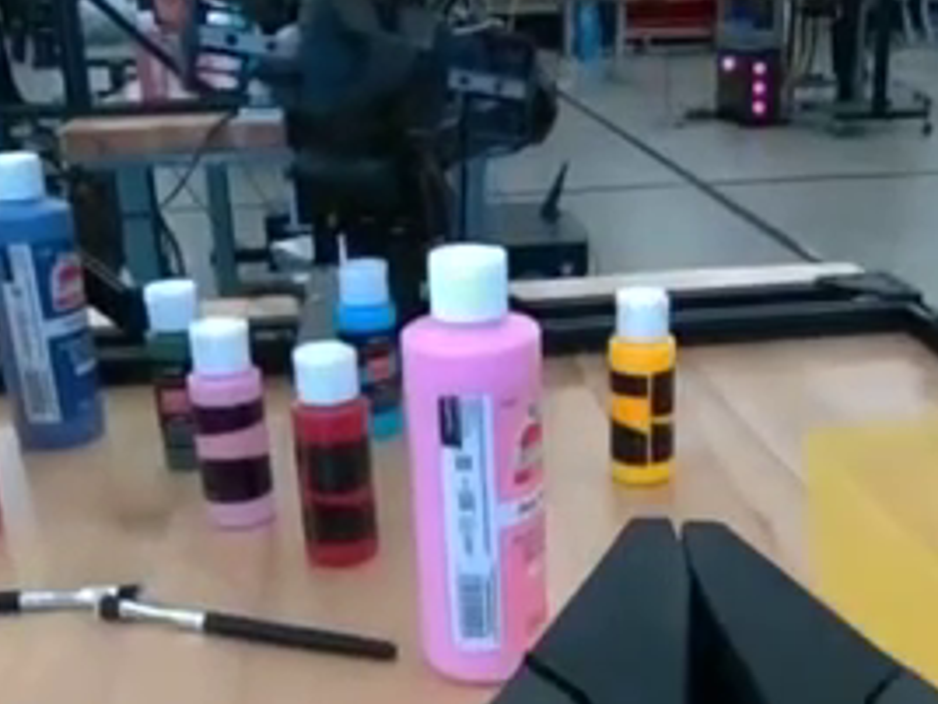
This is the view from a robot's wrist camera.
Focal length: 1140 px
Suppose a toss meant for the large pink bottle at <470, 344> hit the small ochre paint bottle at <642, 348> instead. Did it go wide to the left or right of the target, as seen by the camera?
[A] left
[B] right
[B] right
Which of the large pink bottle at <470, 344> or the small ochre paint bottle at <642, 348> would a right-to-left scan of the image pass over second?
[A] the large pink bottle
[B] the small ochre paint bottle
[A] the large pink bottle
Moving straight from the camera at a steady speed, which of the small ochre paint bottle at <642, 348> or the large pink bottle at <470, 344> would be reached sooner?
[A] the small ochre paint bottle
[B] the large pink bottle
[B] the large pink bottle
